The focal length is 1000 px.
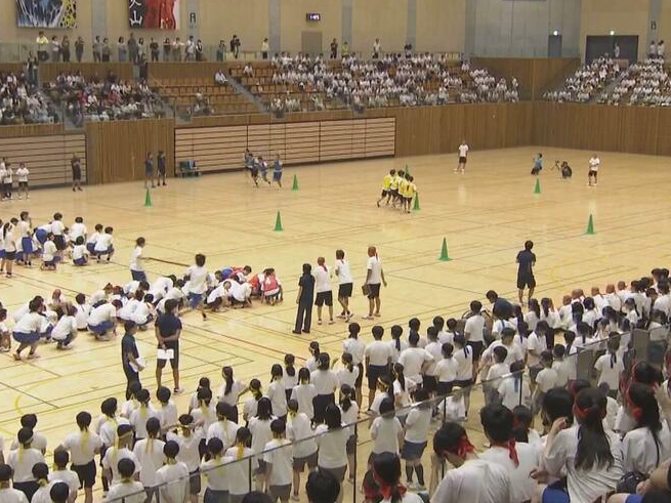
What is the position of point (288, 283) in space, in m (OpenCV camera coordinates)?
(-1.18, 0.79, 25.05)

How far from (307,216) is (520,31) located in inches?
1469

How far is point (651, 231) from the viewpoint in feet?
108

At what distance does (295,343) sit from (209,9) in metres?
37.8

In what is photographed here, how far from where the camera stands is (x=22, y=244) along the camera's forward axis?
1047 inches

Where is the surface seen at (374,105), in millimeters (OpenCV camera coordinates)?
(2166, -8157, 55912)

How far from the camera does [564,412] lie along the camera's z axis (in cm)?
801

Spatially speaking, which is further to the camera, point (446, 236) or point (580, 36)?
point (580, 36)

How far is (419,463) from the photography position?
10.4m

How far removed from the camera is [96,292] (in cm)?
2219

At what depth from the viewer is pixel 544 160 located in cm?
5619

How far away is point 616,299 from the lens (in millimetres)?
18049

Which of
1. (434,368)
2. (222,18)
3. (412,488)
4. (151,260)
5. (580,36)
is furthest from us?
(580,36)

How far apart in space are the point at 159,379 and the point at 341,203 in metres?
22.4

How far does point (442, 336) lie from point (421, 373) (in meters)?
0.92

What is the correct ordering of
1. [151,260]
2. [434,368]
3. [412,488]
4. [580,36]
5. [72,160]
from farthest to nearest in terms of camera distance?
[580,36] > [72,160] > [151,260] > [434,368] > [412,488]

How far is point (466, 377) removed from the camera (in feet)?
48.5

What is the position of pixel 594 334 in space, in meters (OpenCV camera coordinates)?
(4.21, 1.35, 16.38)

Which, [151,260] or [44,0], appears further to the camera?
[44,0]

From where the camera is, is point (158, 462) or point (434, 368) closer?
point (158, 462)

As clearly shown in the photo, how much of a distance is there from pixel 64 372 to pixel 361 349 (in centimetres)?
579

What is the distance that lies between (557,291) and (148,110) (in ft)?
88.6

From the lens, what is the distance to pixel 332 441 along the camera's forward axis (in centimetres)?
1035
